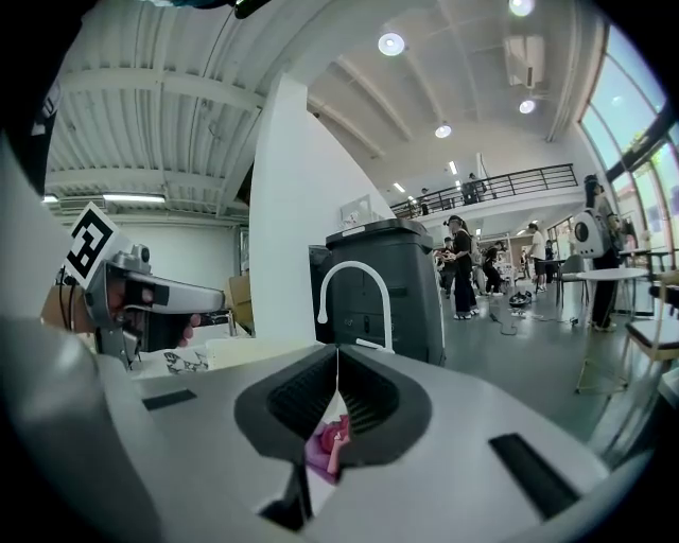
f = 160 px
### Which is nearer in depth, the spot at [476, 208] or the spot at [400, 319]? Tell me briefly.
The spot at [400, 319].

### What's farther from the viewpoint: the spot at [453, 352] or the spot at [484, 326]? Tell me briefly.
The spot at [484, 326], by depth.

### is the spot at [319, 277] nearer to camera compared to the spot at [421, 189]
Yes.

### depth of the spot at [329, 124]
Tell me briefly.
Approximately 3.75 m.

